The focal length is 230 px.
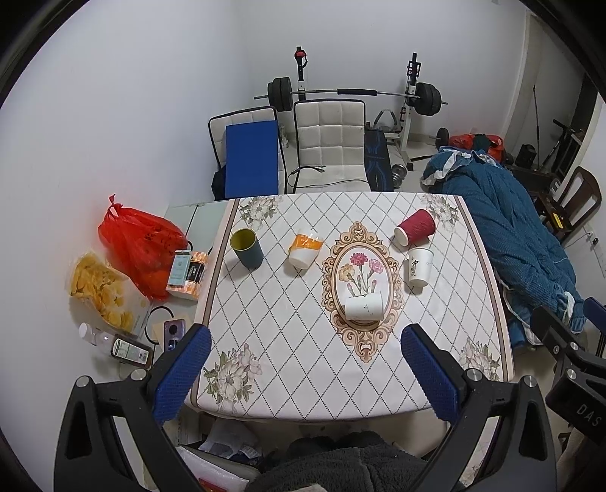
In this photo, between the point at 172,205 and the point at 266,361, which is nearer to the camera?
the point at 266,361

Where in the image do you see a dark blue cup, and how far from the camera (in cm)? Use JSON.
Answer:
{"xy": [247, 248], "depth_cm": 63.1}

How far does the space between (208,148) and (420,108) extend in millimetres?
1831

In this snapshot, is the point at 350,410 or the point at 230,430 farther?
the point at 230,430

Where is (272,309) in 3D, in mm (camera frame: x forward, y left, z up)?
(598, 83, -135)

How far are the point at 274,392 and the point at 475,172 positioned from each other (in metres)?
1.903

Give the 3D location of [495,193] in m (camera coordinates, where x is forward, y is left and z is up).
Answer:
(1.244, -1.410, 0.478)

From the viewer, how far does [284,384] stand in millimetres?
490

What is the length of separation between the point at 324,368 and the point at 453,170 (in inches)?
68.48

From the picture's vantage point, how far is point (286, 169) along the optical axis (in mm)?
1506

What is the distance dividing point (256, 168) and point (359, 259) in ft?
2.754

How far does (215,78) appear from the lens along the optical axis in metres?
1.062

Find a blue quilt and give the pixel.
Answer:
[507, 234]

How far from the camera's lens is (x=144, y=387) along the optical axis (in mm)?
64

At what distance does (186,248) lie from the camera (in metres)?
0.712

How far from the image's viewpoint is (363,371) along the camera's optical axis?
0.492 meters

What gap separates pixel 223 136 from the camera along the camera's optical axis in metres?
1.192

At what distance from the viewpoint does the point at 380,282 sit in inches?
24.01

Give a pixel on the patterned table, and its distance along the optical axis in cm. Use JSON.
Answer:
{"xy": [288, 340], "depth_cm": 54.9}

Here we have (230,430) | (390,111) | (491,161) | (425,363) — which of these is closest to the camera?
(425,363)

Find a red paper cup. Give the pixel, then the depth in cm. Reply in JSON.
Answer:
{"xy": [415, 227], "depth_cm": 61.8}

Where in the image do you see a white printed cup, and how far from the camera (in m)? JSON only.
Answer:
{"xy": [420, 266], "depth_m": 0.560}

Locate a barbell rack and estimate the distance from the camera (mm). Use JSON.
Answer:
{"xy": [356, 92], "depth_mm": 1610}
